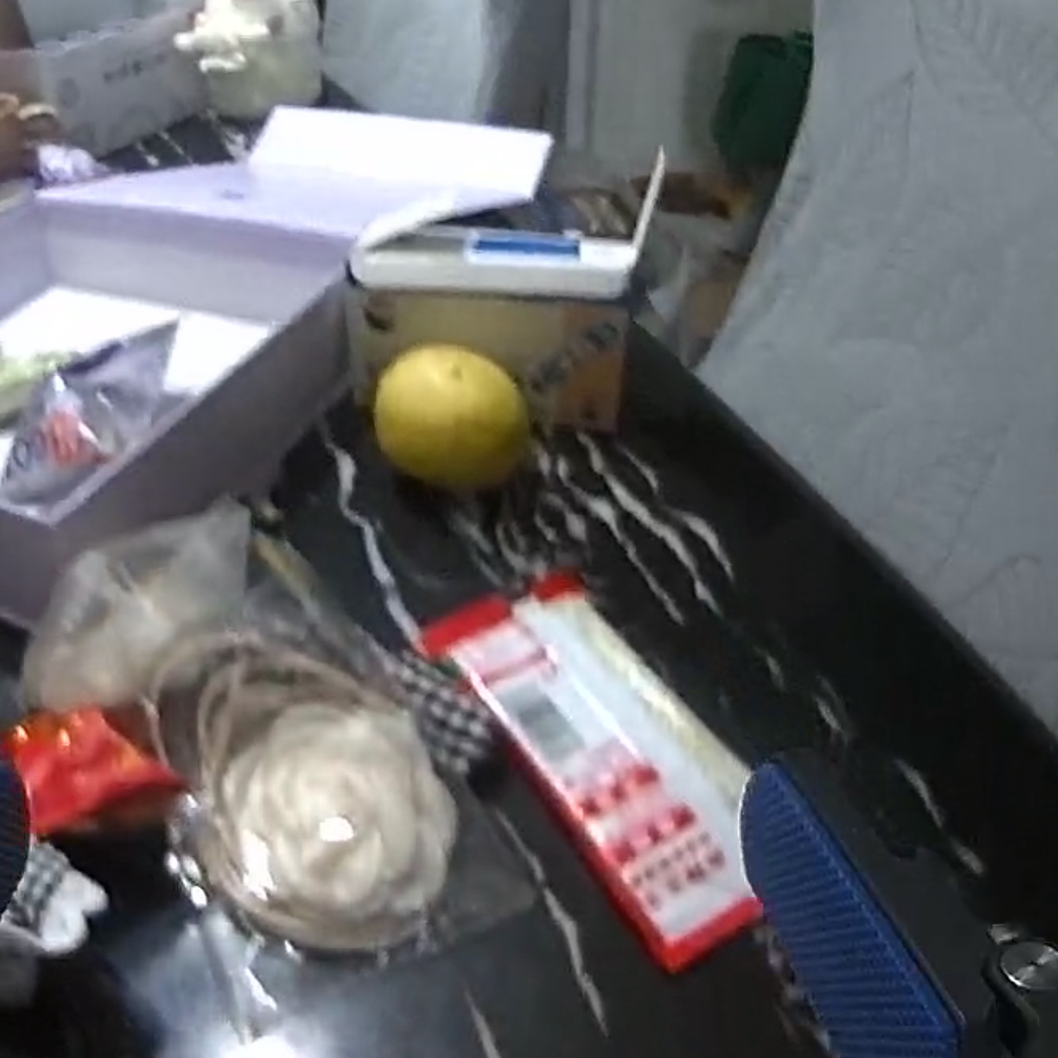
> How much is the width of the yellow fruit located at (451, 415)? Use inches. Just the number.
2.3
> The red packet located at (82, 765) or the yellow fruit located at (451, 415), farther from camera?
yellow fruit
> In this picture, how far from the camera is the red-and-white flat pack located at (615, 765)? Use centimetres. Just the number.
26.5
